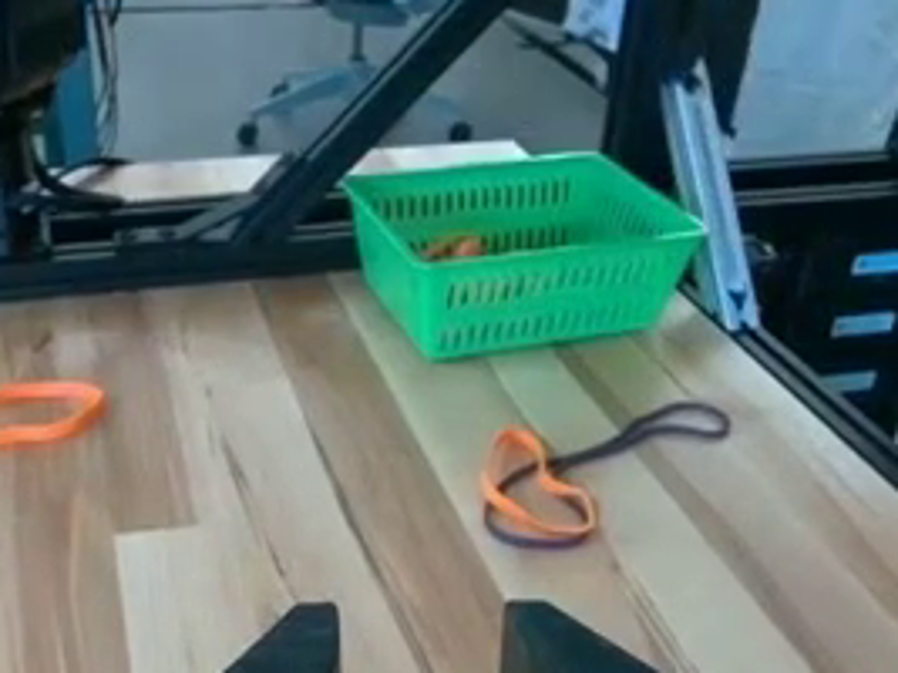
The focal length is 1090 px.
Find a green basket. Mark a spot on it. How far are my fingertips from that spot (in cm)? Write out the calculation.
Where the fingertips would meet: at (434, 657), depth ≈ 11.0 cm
Green basket: at (418, 206), depth ≈ 57.9 cm
Ahead = object depth - fingertip depth = 57.9 - 11.0 = 46.9 cm
Right of the fingertips ≈ 3.5 cm
Down from the fingertips ≈ -15.7 cm
Straight-line distance = √(ahead² + right² + down²) = √(46.9² + 3.5² + (-15.7)²) = 49.6 cm
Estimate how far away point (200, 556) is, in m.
0.403
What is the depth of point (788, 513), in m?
0.432
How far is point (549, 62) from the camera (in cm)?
370.4
